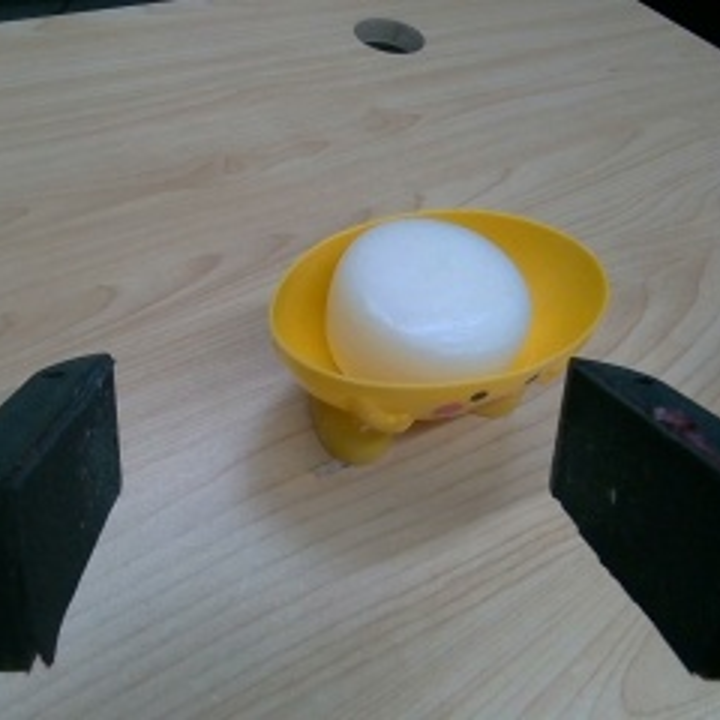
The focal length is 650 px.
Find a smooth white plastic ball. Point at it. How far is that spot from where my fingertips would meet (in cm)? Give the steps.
Where the fingertips would meet: pixel (328, 403), depth: about 11.4 cm
Smooth white plastic ball: pixel (430, 307), depth: about 20.0 cm
Ahead = object depth - fingertip depth = 20.0 - 11.4 = 8.6 cm
Right of the fingertips: about 3.9 cm
Down from the fingertips: about -2.4 cm
Distance = sqrt(ahead^2 + right^2 + down^2) = sqrt(8.6^2 + 3.9^2 + (-2.4)^2) = 9.7 cm
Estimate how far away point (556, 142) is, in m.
0.387
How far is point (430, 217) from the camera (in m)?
0.242
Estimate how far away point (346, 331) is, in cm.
20.8
